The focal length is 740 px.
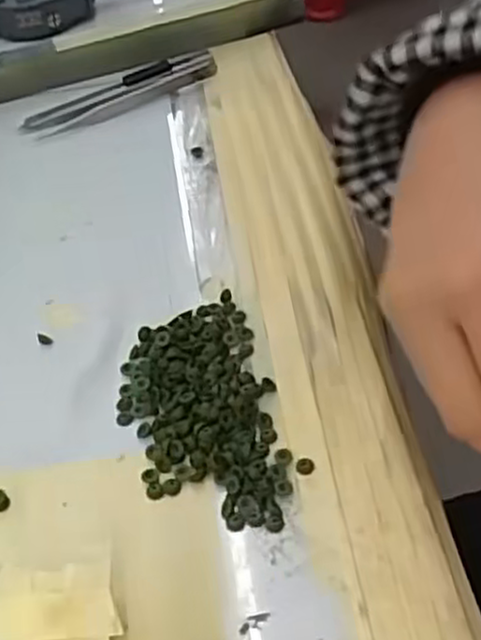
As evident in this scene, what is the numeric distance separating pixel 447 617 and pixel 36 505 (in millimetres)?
159

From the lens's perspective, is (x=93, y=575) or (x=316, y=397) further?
(x=316, y=397)

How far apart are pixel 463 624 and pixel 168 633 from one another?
10.1cm

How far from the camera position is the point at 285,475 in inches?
11.46

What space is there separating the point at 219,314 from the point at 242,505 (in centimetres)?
9.9

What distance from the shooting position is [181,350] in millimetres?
328

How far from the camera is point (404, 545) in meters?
0.269

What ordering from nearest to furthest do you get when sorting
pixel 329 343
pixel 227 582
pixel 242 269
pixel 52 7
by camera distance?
pixel 227 582 < pixel 329 343 < pixel 242 269 < pixel 52 7

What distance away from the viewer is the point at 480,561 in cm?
40.0

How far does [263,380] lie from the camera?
0.319m

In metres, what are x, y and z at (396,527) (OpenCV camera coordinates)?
(0.058, 0.077, 0.274)

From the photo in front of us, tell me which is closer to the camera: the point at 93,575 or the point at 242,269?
the point at 93,575

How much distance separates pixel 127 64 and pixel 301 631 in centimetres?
38.7

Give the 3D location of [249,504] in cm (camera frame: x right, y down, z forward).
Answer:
(0.3, 7.1, 28.2)

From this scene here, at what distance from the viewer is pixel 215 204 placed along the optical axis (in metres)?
0.404

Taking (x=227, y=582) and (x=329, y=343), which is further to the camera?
(x=329, y=343)

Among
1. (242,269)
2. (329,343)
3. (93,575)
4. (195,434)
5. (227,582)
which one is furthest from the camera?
(242,269)

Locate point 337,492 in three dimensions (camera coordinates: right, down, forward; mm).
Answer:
(37, 67, 285)

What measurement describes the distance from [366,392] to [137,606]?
0.413 feet

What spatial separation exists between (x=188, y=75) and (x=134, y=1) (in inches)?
5.41

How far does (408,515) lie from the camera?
277 mm

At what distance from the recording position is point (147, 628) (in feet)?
0.839

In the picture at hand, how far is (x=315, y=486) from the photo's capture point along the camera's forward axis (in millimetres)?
288
